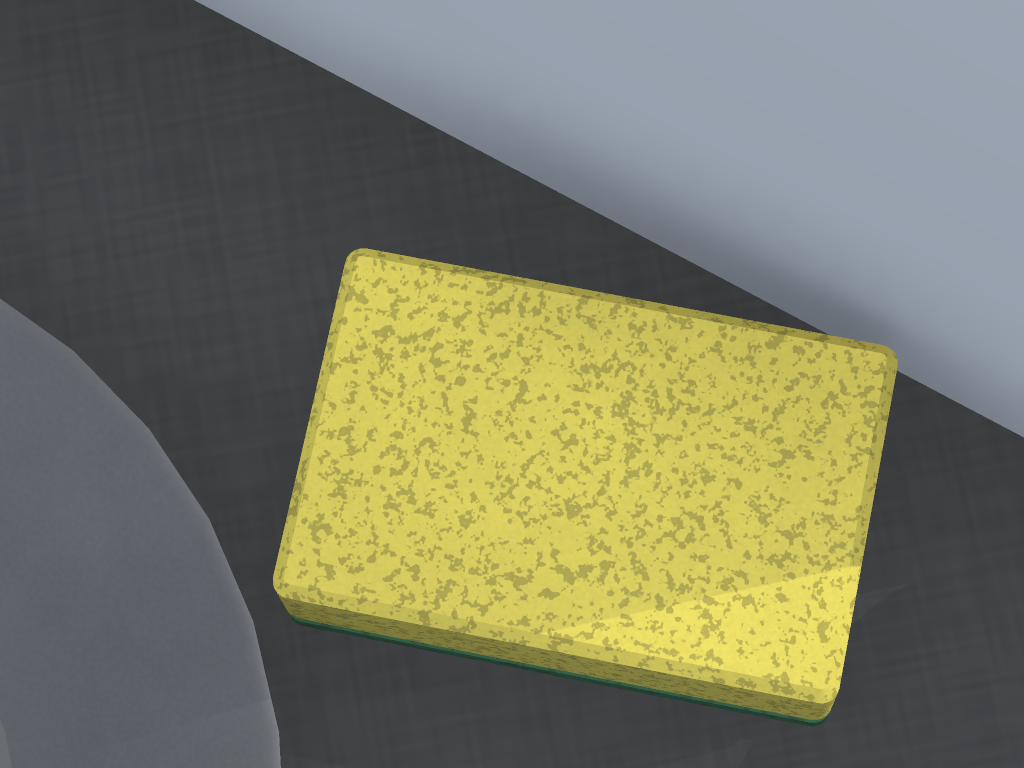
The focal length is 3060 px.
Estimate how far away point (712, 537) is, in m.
0.498
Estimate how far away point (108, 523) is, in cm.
51.4
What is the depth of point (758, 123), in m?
0.456
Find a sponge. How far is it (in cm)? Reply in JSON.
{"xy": [587, 486], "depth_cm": 50.1}
